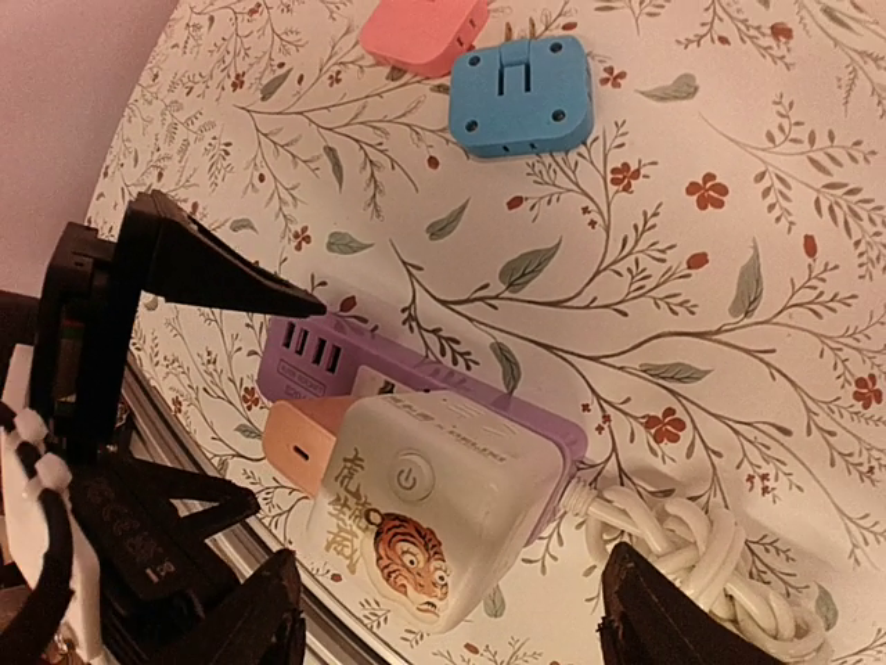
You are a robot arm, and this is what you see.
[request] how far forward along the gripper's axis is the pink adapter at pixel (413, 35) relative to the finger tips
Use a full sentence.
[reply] Along the gripper's pointing direction, the pink adapter at pixel (413, 35) lies ahead of the fingertips by 19.8 cm.
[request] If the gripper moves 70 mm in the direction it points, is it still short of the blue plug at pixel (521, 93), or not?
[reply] yes
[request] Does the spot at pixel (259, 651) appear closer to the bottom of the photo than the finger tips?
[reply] Yes.
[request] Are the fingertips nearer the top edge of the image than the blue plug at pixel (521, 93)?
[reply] No.
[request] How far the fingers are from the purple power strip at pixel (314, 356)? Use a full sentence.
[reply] Distance from the claw tips to the purple power strip at pixel (314, 356) is estimated at 14.0 cm.
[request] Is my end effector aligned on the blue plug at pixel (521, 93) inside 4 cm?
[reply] no
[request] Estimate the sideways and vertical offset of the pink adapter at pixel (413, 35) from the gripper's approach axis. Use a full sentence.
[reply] The gripper should go 1.7 cm to the left and 13.7 cm up.
